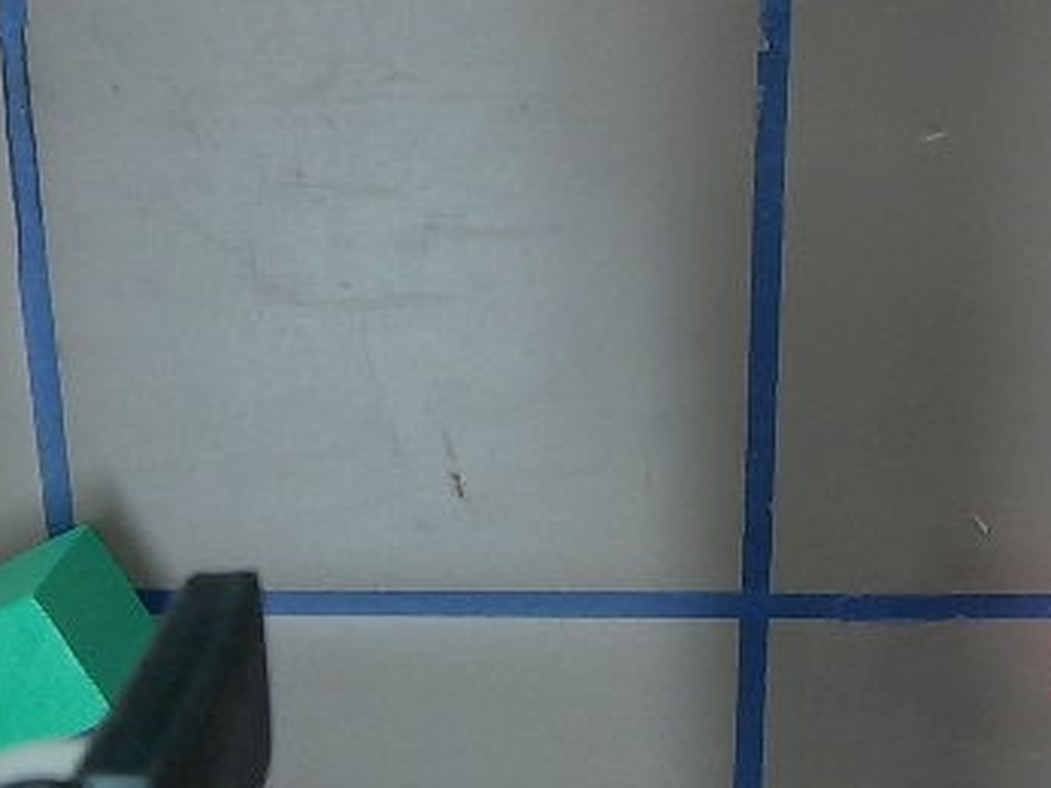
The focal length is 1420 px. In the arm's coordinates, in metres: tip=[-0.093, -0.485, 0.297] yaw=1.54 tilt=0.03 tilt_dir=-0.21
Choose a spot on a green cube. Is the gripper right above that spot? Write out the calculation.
Green cube: at (34, 650)
Going straight down, the gripper lands at: (650, 151)
Error right in the picture ≈ -0.192 m
Error up in the picture ≈ -0.145 m
Picture right, in the arm's axes = (cos(yaw), sin(yaw)) = (cos(1.54), sin(1.54)) = (0.031, 1.000)
Picture up, in the arm's axes = (-sin(yaw), cos(yaw)) = (-1.000, 0.031)
Move = error right · picture right + error up · picture up = -0.192 · (0.031, 1.000) + (-0.145) · (-1.000, 0.031) = (0.139, -0.196) m
Goal = tip + move = (-0.093, -0.485) + (0.139, -0.196) = (0.046, -0.681) m
Distance to move = √(0.139² + (-0.196)²) = 0.240 m
Lined up (within 0.02 m)? 0.240 ≥ 0.02, so no
